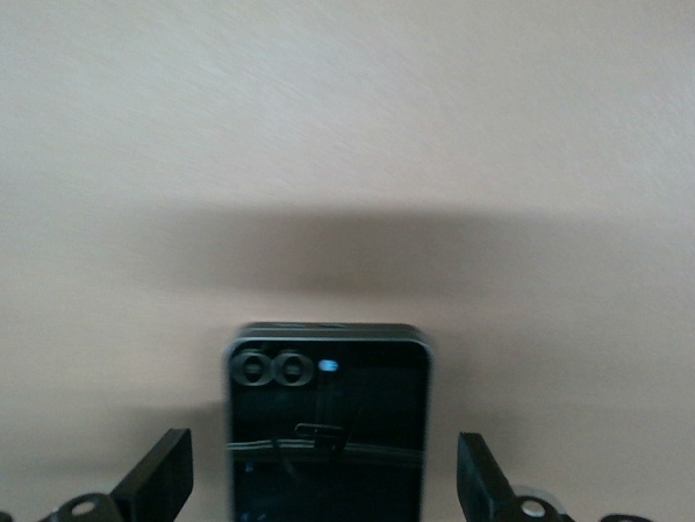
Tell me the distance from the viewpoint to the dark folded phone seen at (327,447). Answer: 154 mm.
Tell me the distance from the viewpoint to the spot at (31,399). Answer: 163 mm.
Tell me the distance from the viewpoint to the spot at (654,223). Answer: 161 mm.
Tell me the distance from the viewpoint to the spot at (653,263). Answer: 164 mm.
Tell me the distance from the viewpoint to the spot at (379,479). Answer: 157 mm.
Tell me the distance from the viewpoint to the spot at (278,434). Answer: 152 mm.
